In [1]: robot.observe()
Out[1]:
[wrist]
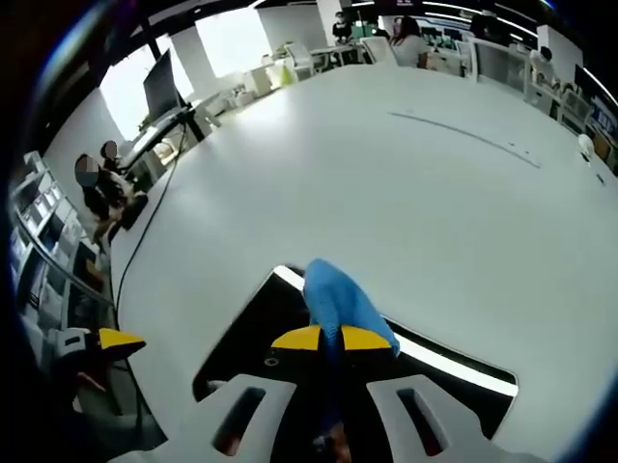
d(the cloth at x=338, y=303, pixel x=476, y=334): 110 mm
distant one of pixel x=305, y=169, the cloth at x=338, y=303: pixel x=305, y=169
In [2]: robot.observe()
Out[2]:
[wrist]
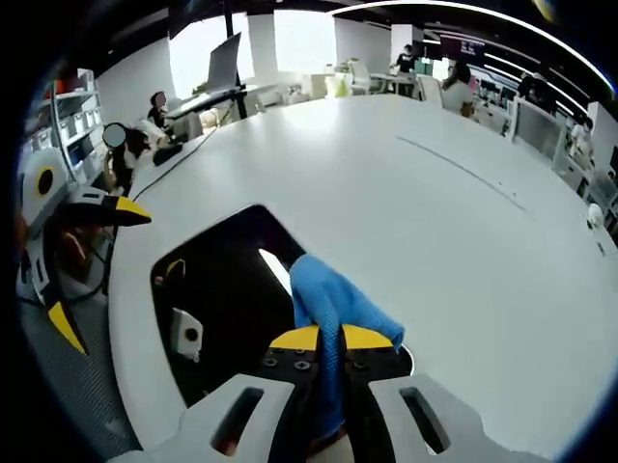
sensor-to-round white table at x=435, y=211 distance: 214 mm
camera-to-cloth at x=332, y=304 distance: 120 mm
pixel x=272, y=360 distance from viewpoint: 70 mm
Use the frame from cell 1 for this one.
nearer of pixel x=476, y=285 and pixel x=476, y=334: pixel x=476, y=334
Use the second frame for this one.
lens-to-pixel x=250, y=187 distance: 263 mm
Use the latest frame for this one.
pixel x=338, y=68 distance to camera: 2880 mm
